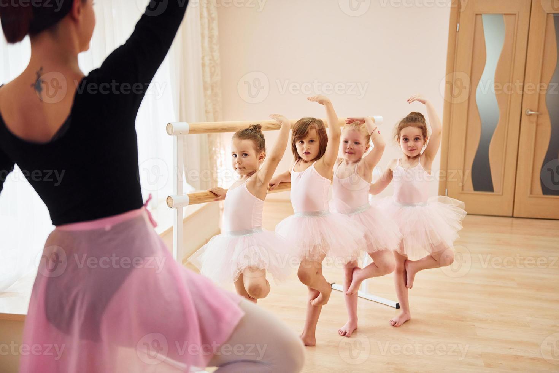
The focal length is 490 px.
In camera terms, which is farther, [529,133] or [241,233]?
[529,133]

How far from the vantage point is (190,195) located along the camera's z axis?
6.19 ft

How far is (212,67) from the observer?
484 cm

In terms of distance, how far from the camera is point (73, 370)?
74 cm

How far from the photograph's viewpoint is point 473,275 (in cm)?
315

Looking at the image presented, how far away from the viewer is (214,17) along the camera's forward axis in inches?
192

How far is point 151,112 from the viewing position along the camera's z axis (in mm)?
3572

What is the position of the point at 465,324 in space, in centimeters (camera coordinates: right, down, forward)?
(93, 69, 242)

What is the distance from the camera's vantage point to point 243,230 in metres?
1.87

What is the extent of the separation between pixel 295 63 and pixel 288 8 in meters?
0.55

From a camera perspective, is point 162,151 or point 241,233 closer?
point 241,233

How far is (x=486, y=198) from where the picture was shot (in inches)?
188

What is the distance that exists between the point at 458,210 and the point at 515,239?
186 centimetres

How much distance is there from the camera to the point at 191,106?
4266 millimetres

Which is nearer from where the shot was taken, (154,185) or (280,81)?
(154,185)

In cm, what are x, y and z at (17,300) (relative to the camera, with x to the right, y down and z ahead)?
(-105, 46, 195)

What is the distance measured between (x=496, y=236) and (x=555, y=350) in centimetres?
204

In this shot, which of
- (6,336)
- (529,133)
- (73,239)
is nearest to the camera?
(73,239)

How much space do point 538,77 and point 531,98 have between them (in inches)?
7.7

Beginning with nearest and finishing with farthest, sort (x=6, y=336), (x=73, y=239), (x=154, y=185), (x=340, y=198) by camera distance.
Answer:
(x=73, y=239), (x=6, y=336), (x=340, y=198), (x=154, y=185)

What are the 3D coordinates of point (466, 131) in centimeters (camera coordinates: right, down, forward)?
(182, -54, 472)

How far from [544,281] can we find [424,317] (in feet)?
3.53

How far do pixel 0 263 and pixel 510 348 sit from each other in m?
2.28
